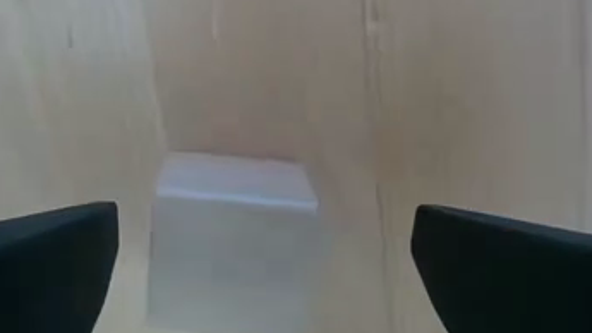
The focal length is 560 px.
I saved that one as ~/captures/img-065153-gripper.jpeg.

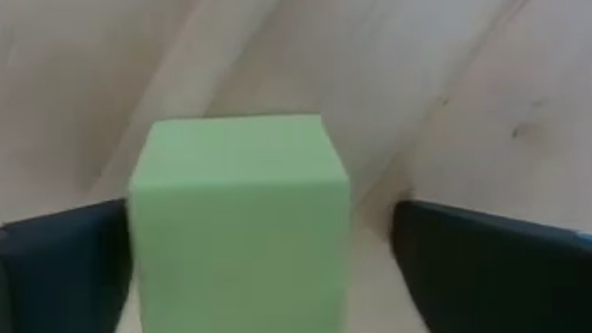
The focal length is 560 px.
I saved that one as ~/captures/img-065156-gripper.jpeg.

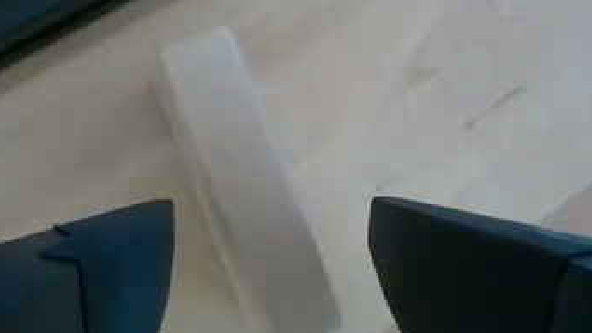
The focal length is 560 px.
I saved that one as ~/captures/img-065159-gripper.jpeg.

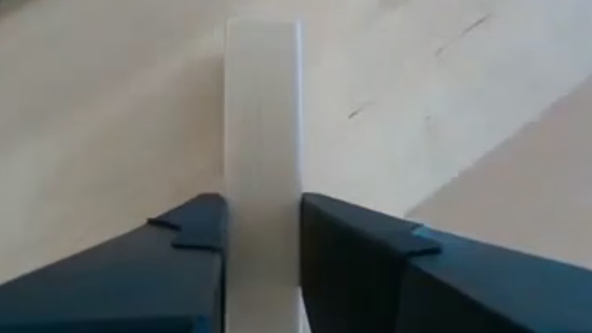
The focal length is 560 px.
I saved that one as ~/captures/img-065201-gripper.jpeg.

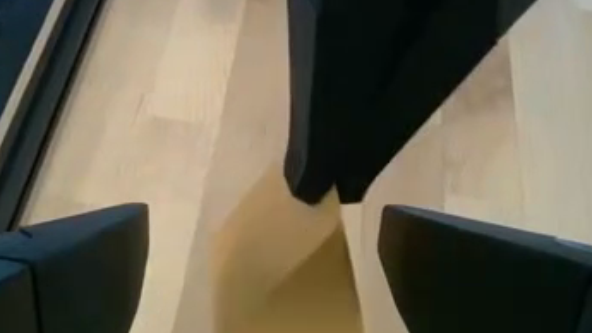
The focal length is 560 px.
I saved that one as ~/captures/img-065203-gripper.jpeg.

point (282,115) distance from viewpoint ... 36.3 cm
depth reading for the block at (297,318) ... 12.4 cm
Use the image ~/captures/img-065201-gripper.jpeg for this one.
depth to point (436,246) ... 7.5 cm
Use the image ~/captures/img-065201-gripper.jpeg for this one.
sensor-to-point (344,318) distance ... 8.9 cm
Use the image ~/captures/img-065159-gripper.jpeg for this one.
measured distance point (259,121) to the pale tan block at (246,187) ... 1.6 cm
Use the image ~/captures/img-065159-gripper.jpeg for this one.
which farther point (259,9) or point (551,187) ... point (551,187)
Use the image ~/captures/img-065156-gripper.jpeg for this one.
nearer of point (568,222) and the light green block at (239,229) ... the light green block at (239,229)
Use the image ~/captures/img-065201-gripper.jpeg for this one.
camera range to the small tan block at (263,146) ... 10.5 cm
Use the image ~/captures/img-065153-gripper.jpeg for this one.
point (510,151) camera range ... 13.4 cm
